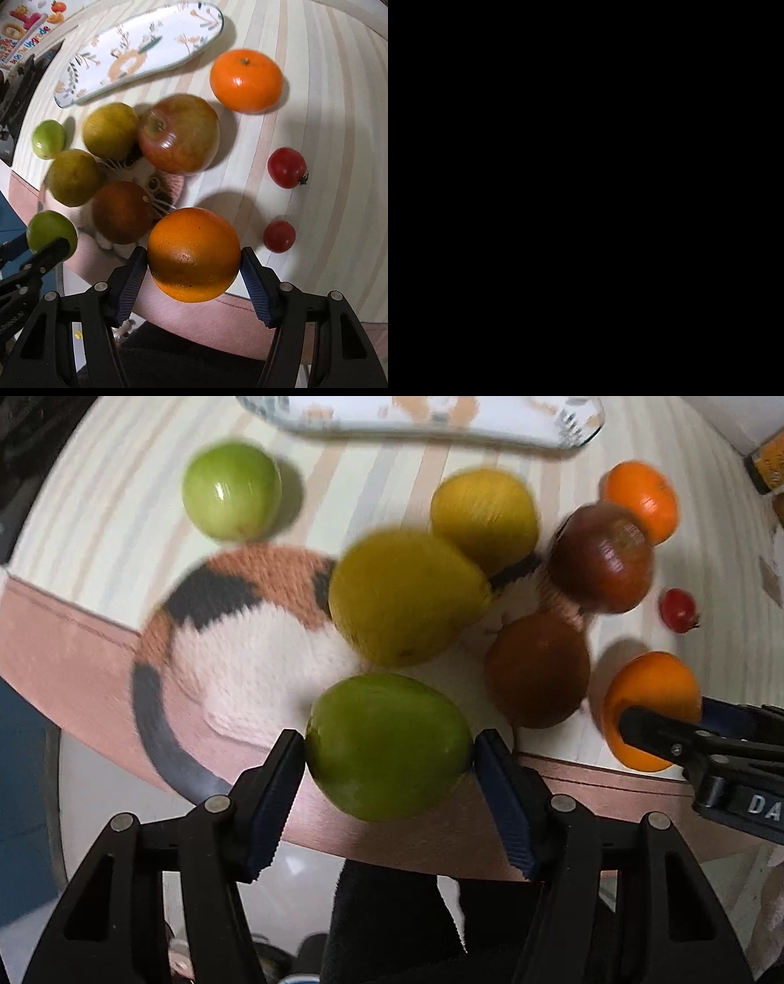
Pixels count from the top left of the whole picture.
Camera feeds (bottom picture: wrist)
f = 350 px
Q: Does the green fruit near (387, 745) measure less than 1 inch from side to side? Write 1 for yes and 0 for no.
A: 0
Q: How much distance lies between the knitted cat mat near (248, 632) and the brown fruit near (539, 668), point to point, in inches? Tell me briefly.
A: That's roughly 6.0 inches.
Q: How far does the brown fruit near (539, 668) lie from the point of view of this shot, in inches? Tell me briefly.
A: Depth: 5.7 inches.
